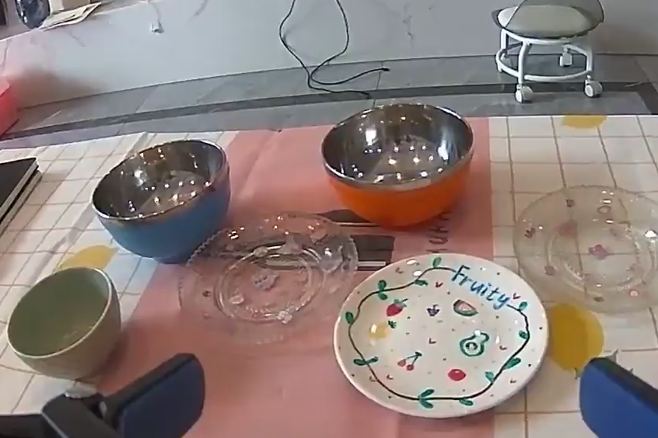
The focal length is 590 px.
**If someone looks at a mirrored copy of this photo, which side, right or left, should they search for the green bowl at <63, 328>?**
Right

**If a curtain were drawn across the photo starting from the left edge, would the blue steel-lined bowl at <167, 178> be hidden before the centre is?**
Yes

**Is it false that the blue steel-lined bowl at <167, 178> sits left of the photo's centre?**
No

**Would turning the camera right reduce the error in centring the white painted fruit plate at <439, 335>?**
Yes

